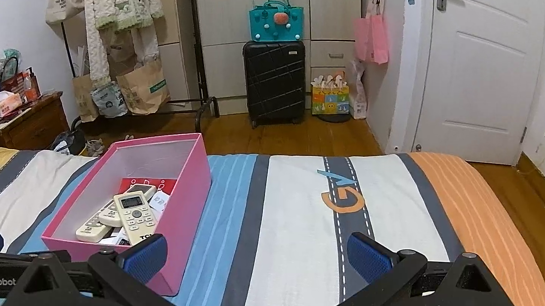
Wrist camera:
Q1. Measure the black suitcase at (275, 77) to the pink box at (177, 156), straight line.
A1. Looks like 3.9ft.

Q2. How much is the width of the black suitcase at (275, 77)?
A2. I'd estimate 1.1ft.

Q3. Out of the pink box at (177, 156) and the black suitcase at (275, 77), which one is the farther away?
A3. The more distant is the black suitcase.

